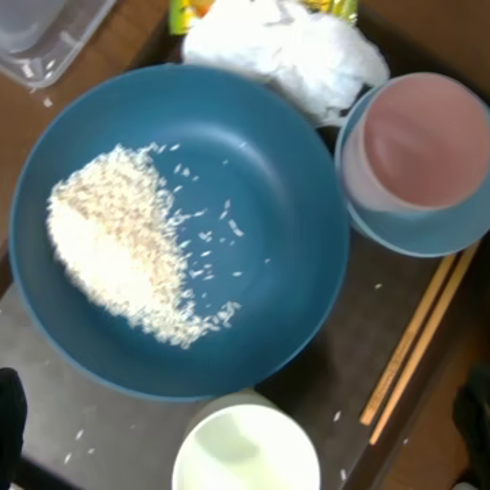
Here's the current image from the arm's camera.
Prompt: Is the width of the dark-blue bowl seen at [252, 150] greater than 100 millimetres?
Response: yes

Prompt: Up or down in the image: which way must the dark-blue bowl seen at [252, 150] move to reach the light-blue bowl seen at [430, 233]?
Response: down

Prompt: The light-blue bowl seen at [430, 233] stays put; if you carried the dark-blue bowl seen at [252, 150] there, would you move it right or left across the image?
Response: right

